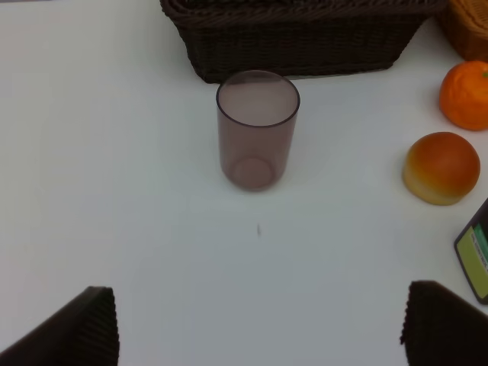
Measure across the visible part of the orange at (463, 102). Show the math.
Physical span ≈ 6.7 cm
Edges: (463, 62), (463, 127)
Apparent span = 127 - 62 = 65 px
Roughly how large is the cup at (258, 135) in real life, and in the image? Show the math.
Physical span ≈ 10.7 cm
Edges: (258, 70), (258, 190)
Apparent span = 190 - 70 = 120 px
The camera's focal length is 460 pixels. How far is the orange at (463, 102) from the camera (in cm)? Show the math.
Distance from the camera = focal length × physical span / apparent span = 460 × 6.7 / 65 = 47.4 cm
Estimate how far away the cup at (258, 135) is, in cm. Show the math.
Distance from the camera = focal length × physical span / apparent span = 460 × 10.7 / 120 = 41.0 cm
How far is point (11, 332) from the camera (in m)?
0.345
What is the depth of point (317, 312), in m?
0.365
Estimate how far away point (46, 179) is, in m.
0.433
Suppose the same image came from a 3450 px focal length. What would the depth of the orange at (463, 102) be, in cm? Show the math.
Distance from the camera = focal length × physical span / apparent span = 3450 × 6.7 / 65 = 355.6 cm
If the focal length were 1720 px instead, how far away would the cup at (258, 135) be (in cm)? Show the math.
Distance from the camera = focal length × physical span / apparent span = 1720 × 10.7 / 120 = 153.4 cm
